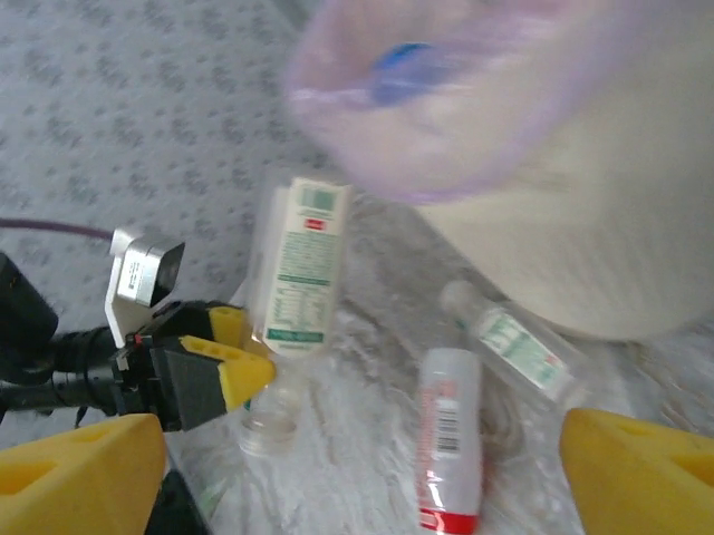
For this image, determine the depth of the point at [588, 269]. [centimetres]
27.1 centimetres
By how much does the camera's distance to the point at [267, 165] exceed its distance to the point at [355, 373] (centimetres)?
31.7 centimetres
I'd like the distance from the camera to the point at [453, 186]. [centimetres]
18.1 centimetres
Depth check: which is nearer the camera, the point at [658, 219] or the point at [124, 57]?
the point at [658, 219]
